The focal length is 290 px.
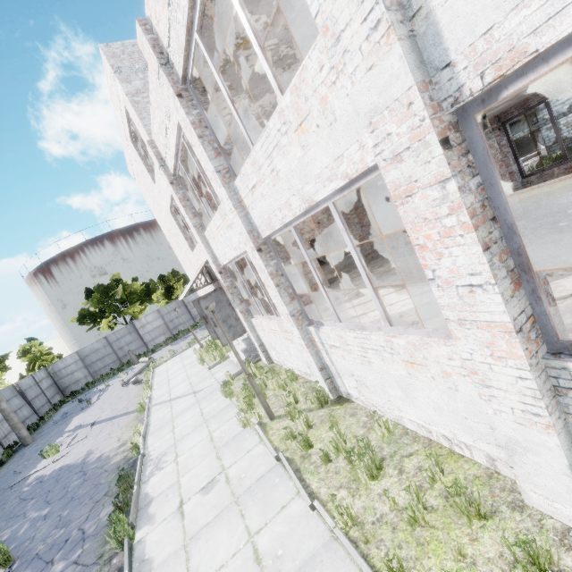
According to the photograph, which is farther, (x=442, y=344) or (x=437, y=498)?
(x=437, y=498)

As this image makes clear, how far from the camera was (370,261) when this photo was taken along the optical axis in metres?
13.6

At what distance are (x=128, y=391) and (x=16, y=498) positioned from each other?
788 cm

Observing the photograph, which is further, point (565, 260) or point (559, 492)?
point (565, 260)

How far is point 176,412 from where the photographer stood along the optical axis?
10.9 meters

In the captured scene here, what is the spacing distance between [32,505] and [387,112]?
14278mm

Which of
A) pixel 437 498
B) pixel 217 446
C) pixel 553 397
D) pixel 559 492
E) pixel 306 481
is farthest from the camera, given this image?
pixel 217 446

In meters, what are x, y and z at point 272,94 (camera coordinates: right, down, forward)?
(-0.42, -5.74, 8.57)

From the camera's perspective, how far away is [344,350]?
5.55 m

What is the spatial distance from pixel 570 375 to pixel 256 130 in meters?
10.9

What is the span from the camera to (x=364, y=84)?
7.92 feet

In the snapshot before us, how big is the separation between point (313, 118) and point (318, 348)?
4.69m

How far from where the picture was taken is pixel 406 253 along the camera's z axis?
11.6 meters

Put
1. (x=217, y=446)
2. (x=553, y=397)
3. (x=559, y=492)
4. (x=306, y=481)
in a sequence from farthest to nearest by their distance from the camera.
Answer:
1. (x=217, y=446)
2. (x=306, y=481)
3. (x=559, y=492)
4. (x=553, y=397)

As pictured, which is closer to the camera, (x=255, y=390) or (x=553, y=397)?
(x=553, y=397)

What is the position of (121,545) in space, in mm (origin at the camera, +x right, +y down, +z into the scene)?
(-3117, 4908, 5406)

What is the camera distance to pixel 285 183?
14.6 feet

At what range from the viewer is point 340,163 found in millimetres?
3318

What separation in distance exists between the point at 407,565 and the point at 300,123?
5285 mm

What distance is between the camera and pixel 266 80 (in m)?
7.77

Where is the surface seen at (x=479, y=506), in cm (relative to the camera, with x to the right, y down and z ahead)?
(216, 246, 319)

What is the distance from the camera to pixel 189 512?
559cm

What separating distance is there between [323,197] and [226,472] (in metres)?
5.99
